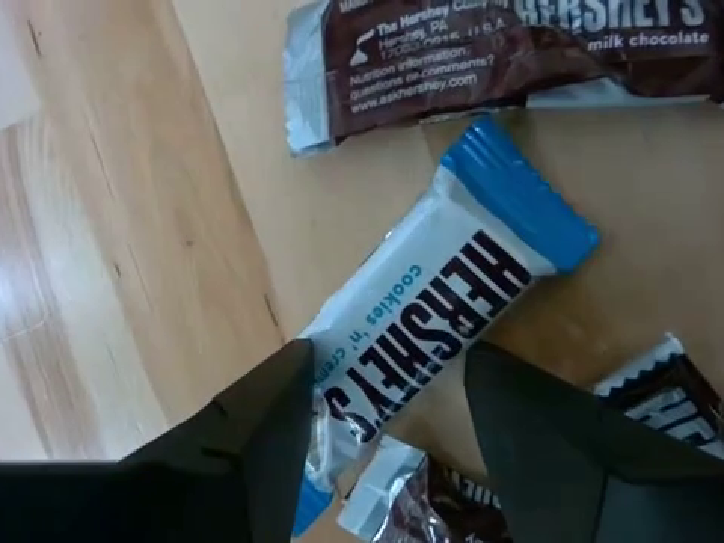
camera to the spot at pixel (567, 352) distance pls 10.2 cm
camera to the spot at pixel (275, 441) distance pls 7.0 cm
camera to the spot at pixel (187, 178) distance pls 11.2 cm
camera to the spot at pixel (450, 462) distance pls 11.1 cm
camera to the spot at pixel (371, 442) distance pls 10.5 cm
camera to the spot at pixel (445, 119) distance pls 9.3 cm
